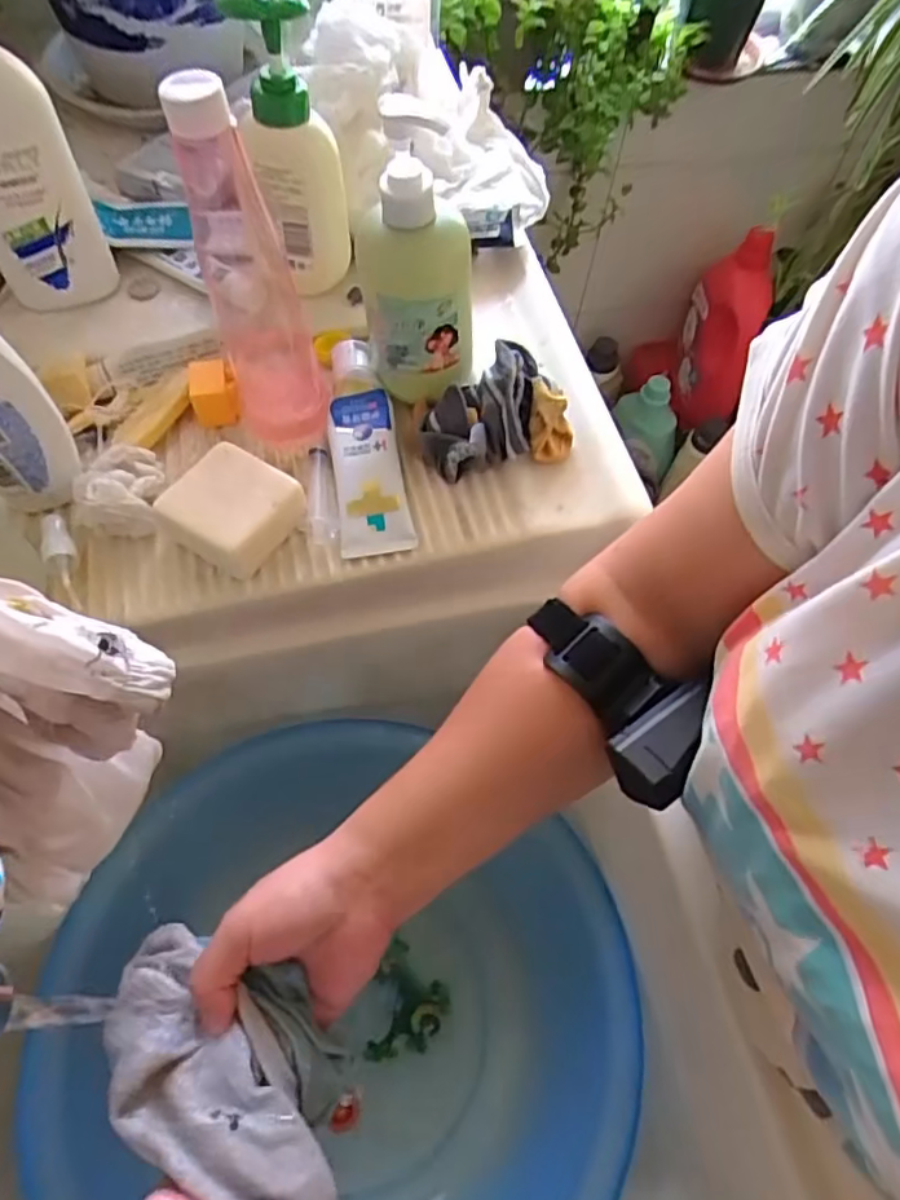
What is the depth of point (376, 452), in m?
0.47
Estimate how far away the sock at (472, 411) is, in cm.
48.1
